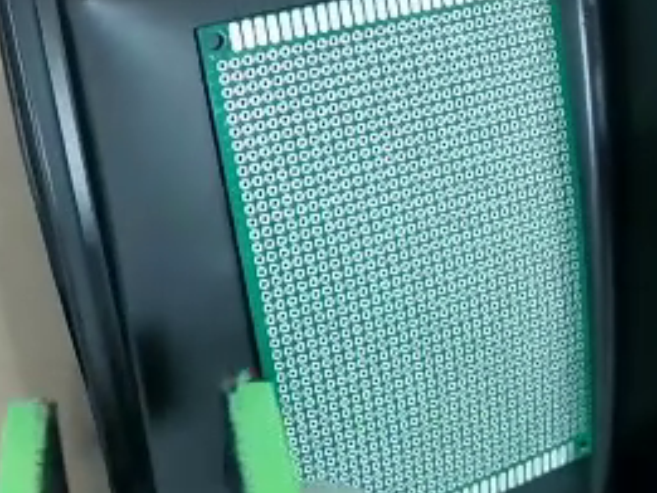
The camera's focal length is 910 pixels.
[request] Need depth of the board seen at (x=409, y=245) from the camera. Reply in plain English.
[reply] By my estimate, the board seen at (x=409, y=245) is 18.6 cm from the camera.
[request] Are the camera and the point at (x=461, y=428) less than 9 cm apart? Write 1 for yes and 0 for no.
[reply] 0
[request] Does the camera see the point at (x=416, y=303) at a greater distance than the point at (x=240, y=94)? Write 1 for yes and 0 for no.
[reply] 1
[request] Is the point at (x=247, y=167) out past 40 cm from the camera? Write 1 for yes and 0 for no.
[reply] 0
[request] Can you tell how far the point at (x=343, y=272) is from the camera? Reply in plain English.
[reply] Measured from the camera, the point at (x=343, y=272) is 18.1 cm away.
